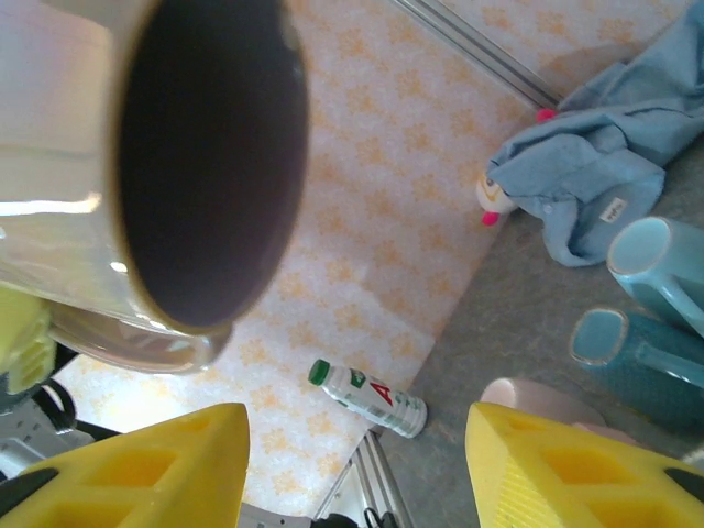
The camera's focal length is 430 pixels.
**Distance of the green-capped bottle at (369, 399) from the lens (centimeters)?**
67.1

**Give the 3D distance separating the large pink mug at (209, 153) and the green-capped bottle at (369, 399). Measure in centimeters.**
59.6

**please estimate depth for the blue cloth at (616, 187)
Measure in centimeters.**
53.1

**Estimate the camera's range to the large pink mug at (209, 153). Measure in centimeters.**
13.4

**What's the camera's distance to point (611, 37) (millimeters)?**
594

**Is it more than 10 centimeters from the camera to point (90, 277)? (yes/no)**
no

